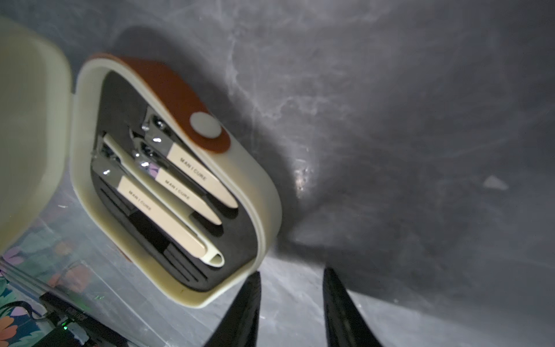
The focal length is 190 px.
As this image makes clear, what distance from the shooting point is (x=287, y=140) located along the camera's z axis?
0.079 metres

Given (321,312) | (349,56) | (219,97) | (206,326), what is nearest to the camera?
(349,56)

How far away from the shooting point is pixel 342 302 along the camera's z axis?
0.233ft

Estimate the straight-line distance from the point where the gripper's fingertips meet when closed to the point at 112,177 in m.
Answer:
0.101

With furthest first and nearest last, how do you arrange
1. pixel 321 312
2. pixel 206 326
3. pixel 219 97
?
pixel 206 326 > pixel 321 312 > pixel 219 97

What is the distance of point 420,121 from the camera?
0.200ft

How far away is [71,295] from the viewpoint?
283 mm

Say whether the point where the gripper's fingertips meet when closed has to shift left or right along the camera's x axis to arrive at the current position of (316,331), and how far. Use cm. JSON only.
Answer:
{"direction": "right", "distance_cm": 1.9}

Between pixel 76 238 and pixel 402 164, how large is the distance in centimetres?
28.9

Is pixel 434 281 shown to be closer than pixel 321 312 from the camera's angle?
Yes

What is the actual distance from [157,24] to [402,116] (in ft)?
0.324

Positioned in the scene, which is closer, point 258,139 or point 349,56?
point 349,56

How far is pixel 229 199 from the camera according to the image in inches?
3.13

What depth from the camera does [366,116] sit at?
0.215 ft

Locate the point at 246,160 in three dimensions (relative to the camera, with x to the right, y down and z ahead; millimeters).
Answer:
(-15, -4, 81)

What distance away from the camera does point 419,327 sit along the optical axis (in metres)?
0.088

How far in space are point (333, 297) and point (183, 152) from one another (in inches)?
3.09

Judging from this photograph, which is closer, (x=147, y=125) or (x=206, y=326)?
(x=147, y=125)

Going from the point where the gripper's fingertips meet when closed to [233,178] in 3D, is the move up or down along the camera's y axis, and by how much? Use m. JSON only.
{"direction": "up", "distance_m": 0.048}

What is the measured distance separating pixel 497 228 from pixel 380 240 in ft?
0.118

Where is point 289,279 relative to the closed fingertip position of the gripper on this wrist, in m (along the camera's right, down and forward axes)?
(0.003, 0.004, 0.009)

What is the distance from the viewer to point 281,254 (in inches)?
3.95

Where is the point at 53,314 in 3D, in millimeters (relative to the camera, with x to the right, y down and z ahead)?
(-358, 210, 305)

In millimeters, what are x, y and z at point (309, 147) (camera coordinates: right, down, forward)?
(11, -8, 77)

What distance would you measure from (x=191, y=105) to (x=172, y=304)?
0.572 feet

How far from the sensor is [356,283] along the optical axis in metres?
0.091
